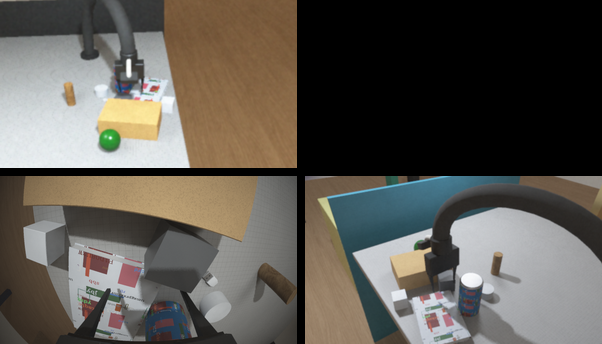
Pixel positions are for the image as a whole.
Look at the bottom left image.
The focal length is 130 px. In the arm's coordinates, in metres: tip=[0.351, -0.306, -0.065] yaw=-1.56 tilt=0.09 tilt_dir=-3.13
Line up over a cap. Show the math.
Cap: at (215, 306)
Spot straight below the gripper: (145, 276)
Gap right in the picture ≈ 0.105 m
Gap up in the picture ≈ -0.051 m
Picture right, in the arm's axes = (cos(yaw), sin(yaw)) = (cos(-1.56), sin(-1.56)) = (0.011, -1.000)
Picture up, in the arm's axes = (-sin(yaw), cos(yaw)) = (1.000, 0.011)
Move = gap right × picture right + gap up × picture up = 0.105 × (0.011, -1.000) + (-0.051) × (1.000, 0.011) = (-0.050, -0.106) m
New position = tip + move = (0.351, -0.306) + (-0.050, -0.106) = (0.301, -0.412) m
Distance to move = √((-0.050)² + (-0.106)²) = 0.117 m
Lined up before moving (within 0.02 m)? 0.117 ≥ 0.02, so no
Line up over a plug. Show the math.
Plug: at (210, 279)
Spot straight below the gripper: (145, 276)
Gap right in the picture ≈ 0.096 m
Gap up in the picture ≈ -0.014 m
Picture right, in the arm's axes = (cos(yaw), sin(yaw)) = (cos(-1.56), sin(-1.56)) = (0.011, -1.000)
Picture up, in the arm's axes = (-sin(yaw), cos(yaw)) = (1.000, 0.011)
Move = gap right × picture right + gap up × picture up = 0.096 × (0.011, -1.000) + (-0.014) × (1.000, 0.011) = (-0.013, -0.096) m
New position = tip + move = (0.351, -0.306) + (-0.013, -0.096) = (0.338, -0.402) m
Distance to move = √((-0.013)² + (-0.096)²) = 0.097 m
Lined up before moving (within 0.02 m)? 0.097 ≥ 0.02, so no
